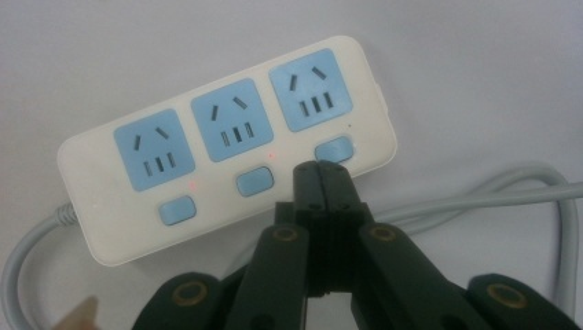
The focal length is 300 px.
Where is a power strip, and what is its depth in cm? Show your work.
Pixel: (175, 171)
Endpoints: (75, 208), (380, 92)
Apparent size = sqrt((380 - 75)^2 + (208 - 92)^2) = 326 px
True size: about 16.4 cm
Distance from the camera = focal length * true size / apparent size = 300 * 16.4 / 326 = 15.1 cm
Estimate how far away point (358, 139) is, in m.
0.148
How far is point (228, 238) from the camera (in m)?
0.178
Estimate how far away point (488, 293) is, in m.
0.055
